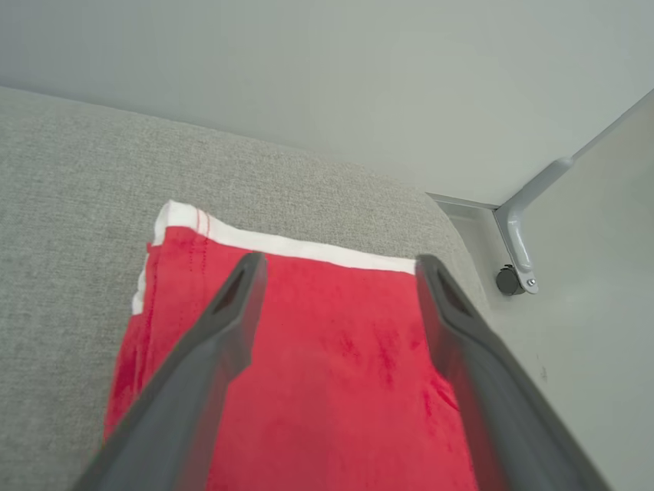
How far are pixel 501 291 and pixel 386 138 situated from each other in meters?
0.41

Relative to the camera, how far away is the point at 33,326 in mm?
148

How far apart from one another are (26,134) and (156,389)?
20.1cm

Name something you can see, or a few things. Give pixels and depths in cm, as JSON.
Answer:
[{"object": "caster", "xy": [514, 277], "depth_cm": 75.7}, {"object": "folded garment", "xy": [334, 388], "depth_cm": 14.7}]

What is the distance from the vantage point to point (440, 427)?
0.16 meters

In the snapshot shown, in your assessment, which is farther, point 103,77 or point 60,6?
point 103,77

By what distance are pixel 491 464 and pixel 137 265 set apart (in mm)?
166

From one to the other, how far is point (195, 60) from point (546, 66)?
47.9 centimetres

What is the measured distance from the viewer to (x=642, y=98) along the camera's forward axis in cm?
57.7

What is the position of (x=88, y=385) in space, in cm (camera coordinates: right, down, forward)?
(-9.2, 5.4, 14.6)

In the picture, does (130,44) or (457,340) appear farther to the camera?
(130,44)

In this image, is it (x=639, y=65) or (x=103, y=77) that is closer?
(x=103, y=77)

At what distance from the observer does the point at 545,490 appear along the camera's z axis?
0.05m

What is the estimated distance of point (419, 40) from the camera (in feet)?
1.55

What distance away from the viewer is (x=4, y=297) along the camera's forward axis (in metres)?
0.15

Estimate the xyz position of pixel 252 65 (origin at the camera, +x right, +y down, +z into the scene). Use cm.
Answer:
(-9.5, -23.3, 48.1)

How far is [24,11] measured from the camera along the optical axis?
15.62 inches

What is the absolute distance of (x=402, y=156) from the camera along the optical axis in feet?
2.13
